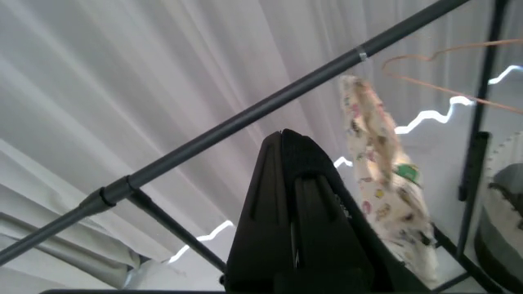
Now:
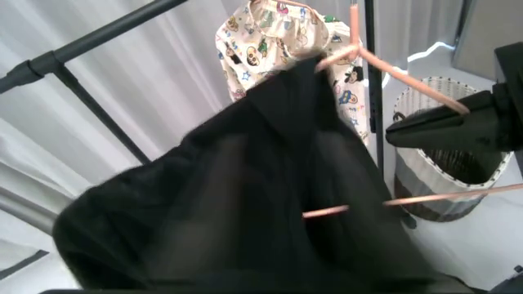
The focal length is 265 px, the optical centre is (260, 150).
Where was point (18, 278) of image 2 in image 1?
out of view
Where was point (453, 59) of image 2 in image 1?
out of view
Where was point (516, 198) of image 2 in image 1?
out of view
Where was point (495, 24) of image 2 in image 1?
out of view
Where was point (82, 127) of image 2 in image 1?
hidden
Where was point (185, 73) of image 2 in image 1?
hidden
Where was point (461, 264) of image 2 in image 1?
out of view
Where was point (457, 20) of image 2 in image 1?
out of view
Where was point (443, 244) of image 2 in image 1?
out of view
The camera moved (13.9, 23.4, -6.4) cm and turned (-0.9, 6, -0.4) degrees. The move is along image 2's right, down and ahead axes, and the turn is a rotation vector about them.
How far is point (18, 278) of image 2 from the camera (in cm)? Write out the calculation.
Match in image 1: out of view, so can't triangulate
Estimated depth ≈ 162.0 cm
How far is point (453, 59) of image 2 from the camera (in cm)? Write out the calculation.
Match in image 1: out of view, so can't triangulate
Estimated depth ≈ 174.8 cm
